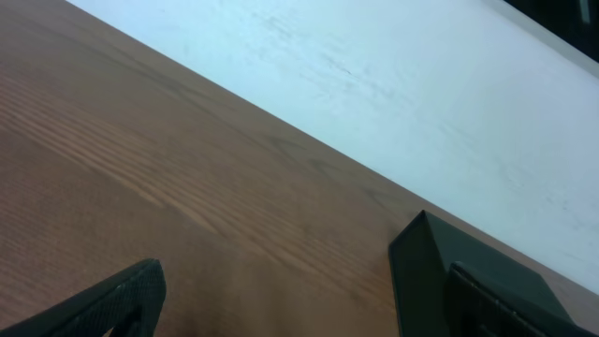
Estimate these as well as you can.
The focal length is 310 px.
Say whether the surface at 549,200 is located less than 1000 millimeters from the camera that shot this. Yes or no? Yes
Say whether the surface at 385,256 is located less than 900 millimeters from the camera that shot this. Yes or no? Yes
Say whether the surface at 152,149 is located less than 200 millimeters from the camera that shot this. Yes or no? No
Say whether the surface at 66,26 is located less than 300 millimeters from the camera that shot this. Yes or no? No
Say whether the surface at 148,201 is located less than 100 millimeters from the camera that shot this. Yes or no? No
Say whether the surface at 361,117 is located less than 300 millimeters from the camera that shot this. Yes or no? No
